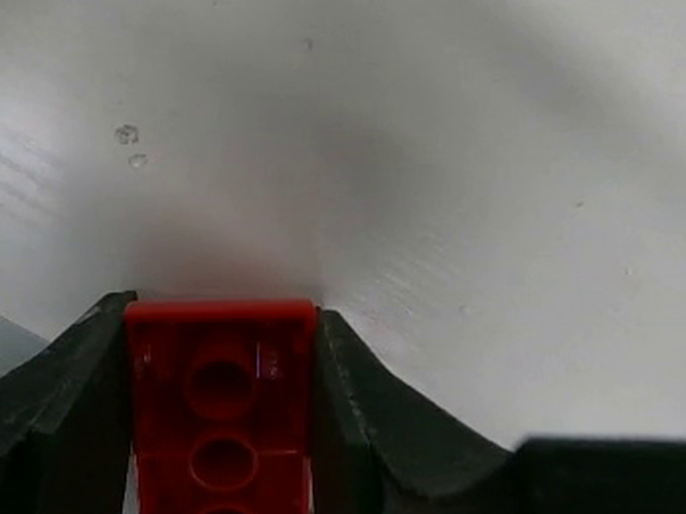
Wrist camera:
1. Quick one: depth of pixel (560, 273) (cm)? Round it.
around 17 centimeters
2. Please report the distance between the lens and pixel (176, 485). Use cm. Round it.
around 14 centimeters
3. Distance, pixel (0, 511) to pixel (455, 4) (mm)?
around 111 millimeters
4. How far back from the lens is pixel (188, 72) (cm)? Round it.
around 13 centimeters
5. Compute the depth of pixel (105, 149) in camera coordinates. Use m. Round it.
around 0.14 meters
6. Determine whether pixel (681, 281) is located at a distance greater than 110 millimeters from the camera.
yes
